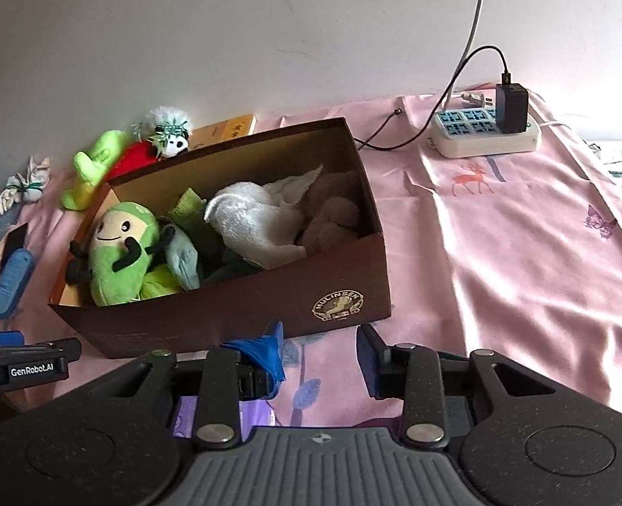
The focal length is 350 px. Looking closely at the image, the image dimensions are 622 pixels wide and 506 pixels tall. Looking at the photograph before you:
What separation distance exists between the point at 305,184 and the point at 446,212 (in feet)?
0.556

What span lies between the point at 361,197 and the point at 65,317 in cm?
31.3

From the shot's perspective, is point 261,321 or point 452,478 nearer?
point 452,478

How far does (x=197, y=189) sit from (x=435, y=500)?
0.442m

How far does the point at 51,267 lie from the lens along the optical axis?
19.72 inches

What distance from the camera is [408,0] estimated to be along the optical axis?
1.599 ft

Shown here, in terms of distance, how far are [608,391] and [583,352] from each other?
47mm

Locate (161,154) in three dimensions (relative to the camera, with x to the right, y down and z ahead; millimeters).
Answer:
(-276, -179, 598)

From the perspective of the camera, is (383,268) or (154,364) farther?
(383,268)

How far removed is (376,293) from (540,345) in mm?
159

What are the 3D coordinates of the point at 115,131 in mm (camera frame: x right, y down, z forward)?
(-411, -250, 637)

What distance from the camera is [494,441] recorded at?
0.166 feet

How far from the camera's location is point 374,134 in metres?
0.544

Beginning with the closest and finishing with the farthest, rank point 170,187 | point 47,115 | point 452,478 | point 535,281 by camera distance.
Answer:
point 452,478
point 535,281
point 170,187
point 47,115

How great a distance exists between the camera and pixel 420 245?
0.374 m

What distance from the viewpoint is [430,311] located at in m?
0.319

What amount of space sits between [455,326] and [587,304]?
14.6cm

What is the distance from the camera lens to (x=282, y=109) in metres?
0.652

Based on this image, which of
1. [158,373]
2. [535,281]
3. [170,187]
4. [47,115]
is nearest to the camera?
[158,373]

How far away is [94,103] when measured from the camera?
61.0 cm

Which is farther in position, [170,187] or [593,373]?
[170,187]

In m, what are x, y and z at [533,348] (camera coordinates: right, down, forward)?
(0.195, 0.086, 0.263)

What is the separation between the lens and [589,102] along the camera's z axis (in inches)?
23.07
